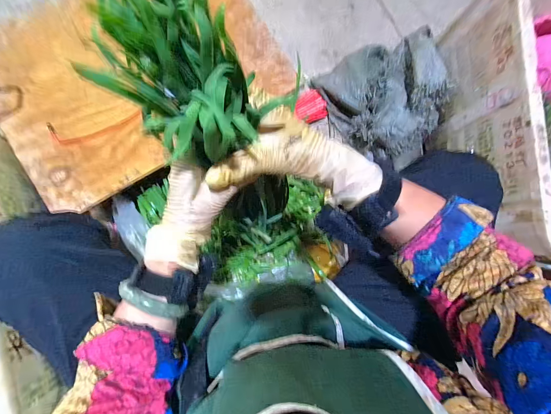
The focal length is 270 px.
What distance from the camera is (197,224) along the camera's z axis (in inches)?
10.76

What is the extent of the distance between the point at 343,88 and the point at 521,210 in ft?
1.698

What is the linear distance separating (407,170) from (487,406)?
32.1 cm

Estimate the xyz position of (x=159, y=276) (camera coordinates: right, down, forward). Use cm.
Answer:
(-11.2, 6.7, 26.4)

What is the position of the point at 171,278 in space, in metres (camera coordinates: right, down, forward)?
(-0.102, 0.071, 0.269)

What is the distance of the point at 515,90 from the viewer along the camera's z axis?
0.535 metres

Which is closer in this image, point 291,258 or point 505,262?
point 505,262

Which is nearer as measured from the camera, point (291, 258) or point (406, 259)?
point (406, 259)

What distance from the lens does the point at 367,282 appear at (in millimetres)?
384

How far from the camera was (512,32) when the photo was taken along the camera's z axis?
1.758 feet

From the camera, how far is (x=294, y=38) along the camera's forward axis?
0.880 meters

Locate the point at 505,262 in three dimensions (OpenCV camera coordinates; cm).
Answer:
(20.4, 4.9, 24.1)

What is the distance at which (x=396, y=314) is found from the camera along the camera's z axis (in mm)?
346

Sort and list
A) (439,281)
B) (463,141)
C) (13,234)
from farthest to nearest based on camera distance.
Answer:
(463,141) → (13,234) → (439,281)

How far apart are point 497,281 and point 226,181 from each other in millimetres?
254

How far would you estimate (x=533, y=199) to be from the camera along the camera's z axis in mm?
491

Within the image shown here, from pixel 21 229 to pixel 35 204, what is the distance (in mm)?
342

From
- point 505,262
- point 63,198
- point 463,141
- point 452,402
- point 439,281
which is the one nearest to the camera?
point 452,402

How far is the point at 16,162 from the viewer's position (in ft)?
1.823

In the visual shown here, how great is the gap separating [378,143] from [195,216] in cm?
67.6

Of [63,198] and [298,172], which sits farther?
[63,198]

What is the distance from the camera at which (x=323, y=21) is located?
2.997ft

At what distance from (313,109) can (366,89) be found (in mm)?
159
